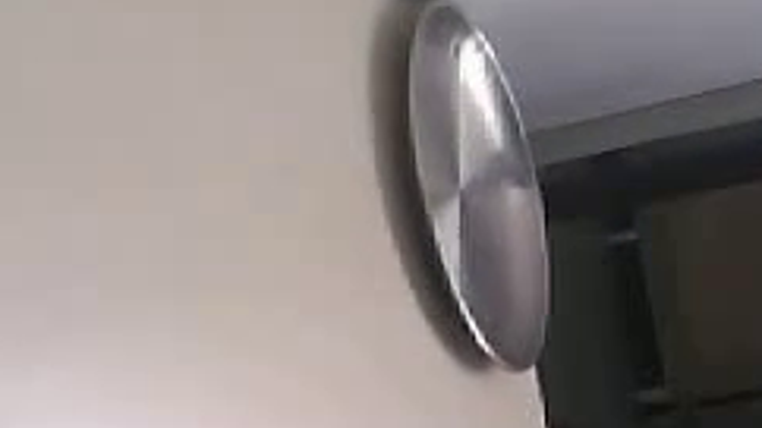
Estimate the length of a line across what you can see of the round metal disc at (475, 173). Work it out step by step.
Physical size ≈ 20.9 cm
Opposite edges: (432, 1), (523, 367)
Size in pixels = √((523 − 432)² + (367 − 1)²) = 377 px
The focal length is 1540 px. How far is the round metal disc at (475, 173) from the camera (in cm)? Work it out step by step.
Distance = focal length × physical size / size in pixels = 1540 × 20.9 / 377 = 85.4 cm
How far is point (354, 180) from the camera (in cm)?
70.8
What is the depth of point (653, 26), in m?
1.089
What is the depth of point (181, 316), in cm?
53.1
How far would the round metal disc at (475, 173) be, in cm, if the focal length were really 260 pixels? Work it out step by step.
Distance = focal length × physical size / size in pixels = 260 × 20.9 / 377 = 14.4 cm
